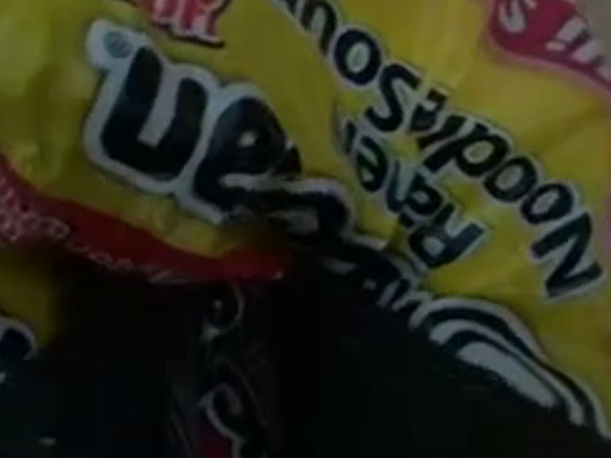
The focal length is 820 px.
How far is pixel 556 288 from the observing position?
0.097 metres

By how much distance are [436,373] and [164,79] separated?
36mm

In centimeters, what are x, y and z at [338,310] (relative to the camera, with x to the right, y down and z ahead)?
(0.3, 0.8, 8.9)

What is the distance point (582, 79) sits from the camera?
0.095 metres

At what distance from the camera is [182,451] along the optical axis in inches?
3.63

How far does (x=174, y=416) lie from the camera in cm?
9.2

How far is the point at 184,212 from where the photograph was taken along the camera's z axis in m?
0.084

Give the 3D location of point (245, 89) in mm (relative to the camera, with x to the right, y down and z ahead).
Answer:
(-6, -14, 80)

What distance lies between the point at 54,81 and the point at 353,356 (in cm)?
3.8

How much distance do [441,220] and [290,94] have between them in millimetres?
23

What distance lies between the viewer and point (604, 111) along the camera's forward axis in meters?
0.097

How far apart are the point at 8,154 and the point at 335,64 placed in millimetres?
35

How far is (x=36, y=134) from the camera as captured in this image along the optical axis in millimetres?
75

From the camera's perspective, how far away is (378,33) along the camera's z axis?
87 millimetres

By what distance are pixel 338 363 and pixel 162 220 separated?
2.2cm

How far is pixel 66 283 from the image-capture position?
0.288 ft

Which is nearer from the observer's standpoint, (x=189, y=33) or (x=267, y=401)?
(x=189, y=33)

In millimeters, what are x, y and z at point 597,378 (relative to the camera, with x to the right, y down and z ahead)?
(32, 16, 100)

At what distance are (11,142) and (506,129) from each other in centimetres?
5.3
